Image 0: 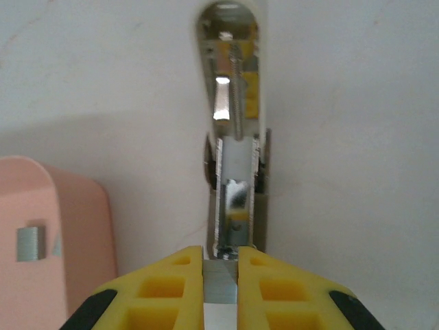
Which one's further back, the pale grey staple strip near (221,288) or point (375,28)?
Point (375,28)

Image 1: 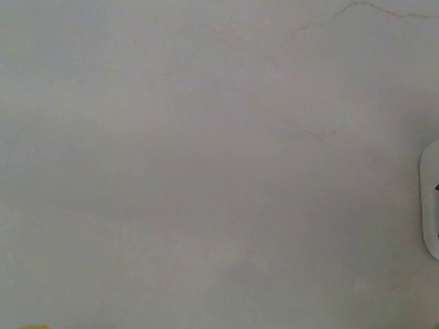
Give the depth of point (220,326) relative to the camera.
~18.7 centimetres

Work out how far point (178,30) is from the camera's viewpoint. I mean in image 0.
~14.6 centimetres

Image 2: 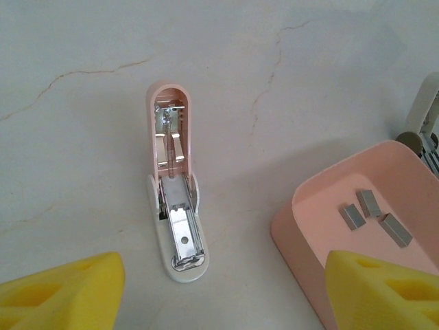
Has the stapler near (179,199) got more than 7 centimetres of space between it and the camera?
Yes

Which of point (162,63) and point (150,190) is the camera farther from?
Point (162,63)

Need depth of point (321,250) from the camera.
~19.1 centimetres

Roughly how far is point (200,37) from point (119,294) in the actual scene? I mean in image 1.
~14.3 centimetres

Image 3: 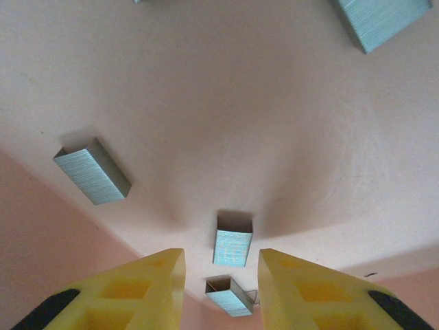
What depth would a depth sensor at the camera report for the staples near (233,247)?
~9.6 centimetres

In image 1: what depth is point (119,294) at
~18.1 centimetres

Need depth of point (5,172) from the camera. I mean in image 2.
~16.0 centimetres

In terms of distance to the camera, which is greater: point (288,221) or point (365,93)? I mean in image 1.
Point (365,93)

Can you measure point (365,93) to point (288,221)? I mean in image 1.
~10.1 centimetres

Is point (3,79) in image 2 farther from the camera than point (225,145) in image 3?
Yes

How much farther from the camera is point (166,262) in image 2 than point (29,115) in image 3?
8.1 centimetres

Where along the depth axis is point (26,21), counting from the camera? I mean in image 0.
~16.6 centimetres

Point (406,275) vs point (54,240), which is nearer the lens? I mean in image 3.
Point (54,240)

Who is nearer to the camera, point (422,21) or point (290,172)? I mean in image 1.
Point (290,172)

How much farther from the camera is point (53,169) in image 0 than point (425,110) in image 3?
4.1 centimetres

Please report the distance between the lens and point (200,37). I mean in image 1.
~24.4 centimetres

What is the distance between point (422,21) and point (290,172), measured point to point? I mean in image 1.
~17.0 centimetres

